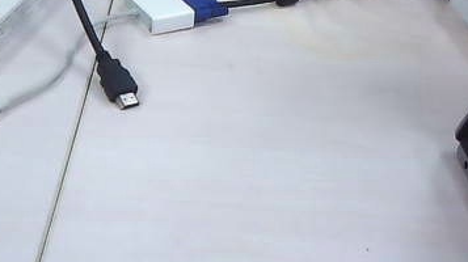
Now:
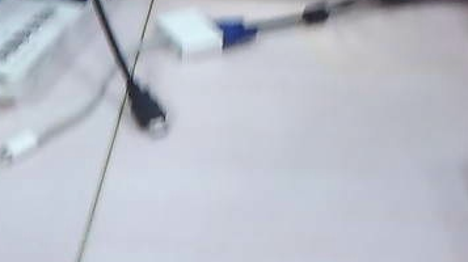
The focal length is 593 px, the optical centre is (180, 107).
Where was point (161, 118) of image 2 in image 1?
[133, 92]
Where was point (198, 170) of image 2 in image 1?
[173, 145]
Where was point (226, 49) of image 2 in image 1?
[197, 26]
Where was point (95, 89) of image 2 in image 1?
[61, 60]
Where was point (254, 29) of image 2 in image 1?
[226, 8]
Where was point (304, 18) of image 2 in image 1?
[276, 0]
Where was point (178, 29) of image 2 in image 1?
[148, 5]
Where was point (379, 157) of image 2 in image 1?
[356, 137]
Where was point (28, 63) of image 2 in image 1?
out of view
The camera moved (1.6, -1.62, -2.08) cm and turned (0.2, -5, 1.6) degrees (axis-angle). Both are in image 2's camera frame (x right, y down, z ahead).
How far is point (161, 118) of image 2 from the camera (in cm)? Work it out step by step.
Same point in image 1: (133, 92)
Lens distortion: small
Corrected for the turn = (133, 92) rotated by (-0.2, 5, -1.6) degrees = (184, 95)
Disparity in x = 184 - 161 = 23 px
Pixels from centre = 184 - 180 = 4 px
Depth = (focal length * move right - pixels from centre * move ahead) / disparity = (593 * 1.6 - 4 * (-2.08)) / 23 = (948.8 - (-8.32)) / 23 = 957.12 / 23 = 41.6 cm
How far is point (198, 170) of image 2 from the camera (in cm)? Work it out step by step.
Same point in image 1: (173, 145)
Lens distortion: small
Corrected for the turn = (173, 145) rotated by (-0.2, 5, -1.6) degrees = (226, 147)
Disparity in x = 226 - 198 = 28 px
Pixels from centre = 226 - 180 = 46 px
Depth = (focal length * move right - pixels from centre * move ahead) / disparity = (593 * 1.6 - 46 * (-2.08)) / 28 = (948.8 - (-95.68)) / 28 = 1044.48 / 28 = 37.3 cm
